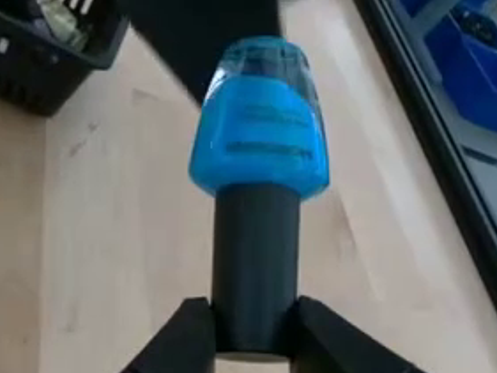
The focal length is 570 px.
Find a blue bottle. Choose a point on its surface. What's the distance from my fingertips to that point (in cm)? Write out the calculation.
Where the fingertips would meet: pixel (245, 320), depth ≈ 10.9 cm
Blue bottle: pixel (259, 121), depth ≈ 10.5 cm
Ahead = object depth - fingertip depth = 10.5 - 10.9 = -0.4 cm
Right of the fingertips ≈ 0.2 cm
Down from the fingertips ≈ -3.7 cm
Total distance = sqrt(ahead^2 + right^2 + down^2) = sqrt((-0.4)^2 + 0.2^2 + (-3.7)^2) = 3.7 cm
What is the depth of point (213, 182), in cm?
10.6
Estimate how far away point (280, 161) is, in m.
0.10
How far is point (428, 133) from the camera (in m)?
0.46
